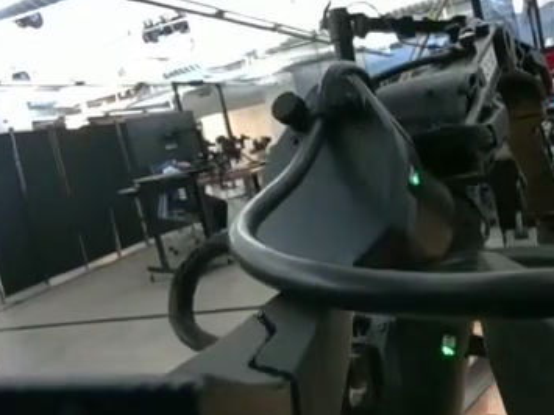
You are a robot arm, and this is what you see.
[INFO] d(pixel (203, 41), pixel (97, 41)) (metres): 0.97
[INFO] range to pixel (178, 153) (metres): 4.79
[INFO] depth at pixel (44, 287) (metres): 4.63
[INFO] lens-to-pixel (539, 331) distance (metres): 0.07
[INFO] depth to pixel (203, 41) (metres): 5.15
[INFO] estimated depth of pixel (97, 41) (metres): 5.08
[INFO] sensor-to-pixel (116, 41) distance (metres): 5.16
